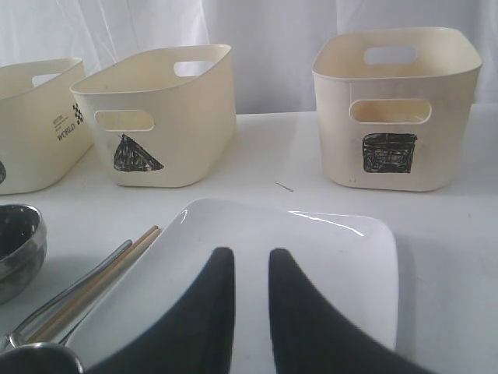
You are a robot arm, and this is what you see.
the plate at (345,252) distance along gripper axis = 24 centimetres
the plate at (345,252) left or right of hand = right
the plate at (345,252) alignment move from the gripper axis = right: 10 centimetres and down: 14 centimetres
